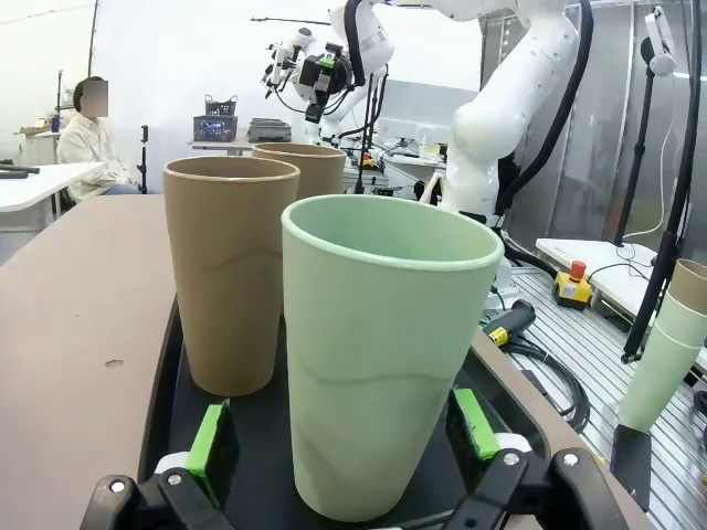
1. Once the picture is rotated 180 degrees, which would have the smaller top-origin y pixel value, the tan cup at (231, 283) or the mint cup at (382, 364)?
The mint cup
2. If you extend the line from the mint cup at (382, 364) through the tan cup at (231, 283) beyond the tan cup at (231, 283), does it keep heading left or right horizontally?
Left
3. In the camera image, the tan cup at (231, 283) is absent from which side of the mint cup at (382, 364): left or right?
Right
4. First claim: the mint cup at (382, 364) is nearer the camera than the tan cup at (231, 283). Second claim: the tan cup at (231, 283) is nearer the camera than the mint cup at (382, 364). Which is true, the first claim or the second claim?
The first claim
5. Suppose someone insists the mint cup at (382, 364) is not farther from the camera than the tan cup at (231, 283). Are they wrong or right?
Right
